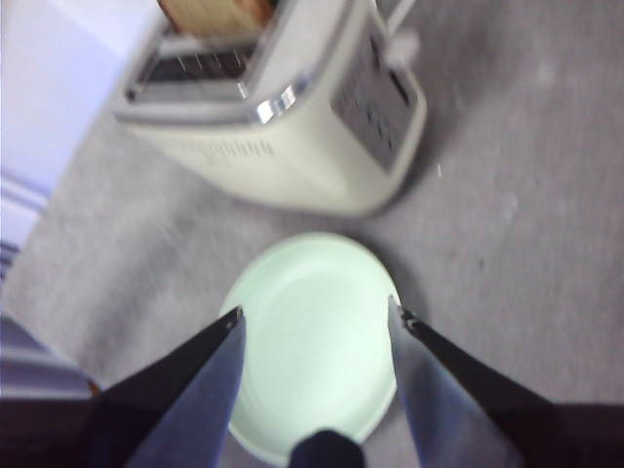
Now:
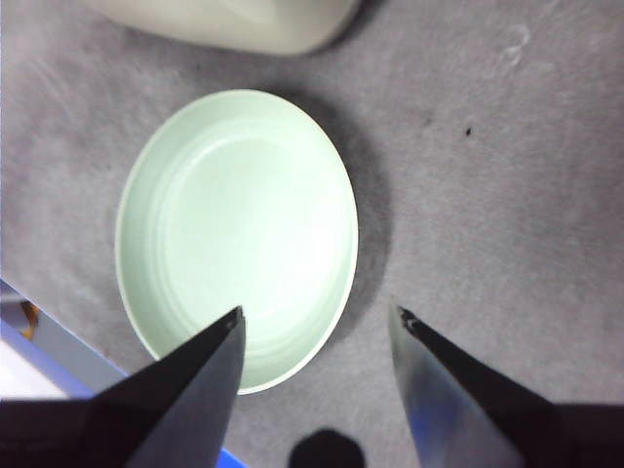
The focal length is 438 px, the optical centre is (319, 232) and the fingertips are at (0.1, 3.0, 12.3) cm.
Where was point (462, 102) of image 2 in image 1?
[475, 245]
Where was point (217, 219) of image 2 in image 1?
[293, 331]
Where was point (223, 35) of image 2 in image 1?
[304, 202]
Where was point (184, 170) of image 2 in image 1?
[269, 294]
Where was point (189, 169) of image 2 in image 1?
[273, 293]
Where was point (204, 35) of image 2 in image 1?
[290, 203]
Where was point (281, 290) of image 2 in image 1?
[339, 385]
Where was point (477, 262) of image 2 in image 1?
[495, 354]
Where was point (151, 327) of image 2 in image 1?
[239, 421]
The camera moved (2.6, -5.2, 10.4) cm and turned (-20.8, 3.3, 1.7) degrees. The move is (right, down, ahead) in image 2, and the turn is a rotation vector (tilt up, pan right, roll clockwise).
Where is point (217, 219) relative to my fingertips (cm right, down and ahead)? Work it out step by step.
Same point in image 1: (293, 331)
Lens distortion: small
Without the rotation = (293, 331) rotated by (20.8, -3.3, -1.7) degrees = (268, 171)
Parallax in x = 268 − 217 = 51 px
Pixels from centre = 268 − 319 = -51 px
Depth = (focal length × move right − pixels from centre × move ahead) ÷ parallax = (438 × 2.6 − (-51) × 10.4) ÷ 51 = (1138.8 − (-530.4)) ÷ 51 = 1669.2 ÷ 51 = 32.7 cm
Right of the camera = (x − centre x) × depth ÷ focal length = (217 − 319) × 32.7 ÷ 438 = -7.6 cm
Down from the camera = (y − centre y) × depth ÷ focal length = (219 − 232) × 32.7 ÷ 438 = -1.0 cm
From the fingertips = (right, down, depth) − fingertips = (-7.6, -1.0, 32.7) − (0.1, 3.0, 12.3) = (-7.7, -4.0, 20.4) cm
Between the fingers? no
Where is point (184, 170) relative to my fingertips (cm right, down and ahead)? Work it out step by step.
Same point in image 1: (269, 294)
Lens distortion: small
Without the rotation = (269, 294) rotated by (20.8, -3.3, -1.7) degrees = (242, 135)
Parallax in x = 242 − 184 = 58 px
Pixels from centre = 242 − 319 = -77 px
Depth = (focal length × move right − pixels from centre × move ahead) ÷ parallax = (438 × 2.6 − (-77) × 10.4) ÷ 58 = (1138.8 − (-800.8)) ÷ 58 = 1939.6 ÷ 58 = 33.4 cm
Right of the camera = (x − centre x) × depth ÷ focal length = (184 − 319) × 33.4 ÷ 438 = -10.3 cm
Down from the camera = (y − centre y) × depth ÷ focal length = (170 − 232) × 33.4 ÷ 438 = -4.7 cm
From the fingertips = (right, down, depth) − fingertips = (-10.3, -4.7, 33.4) − (0.1, 3.0, 12.3) = (-10.4, -7.7, 21.1) cm
Between the fingers? no
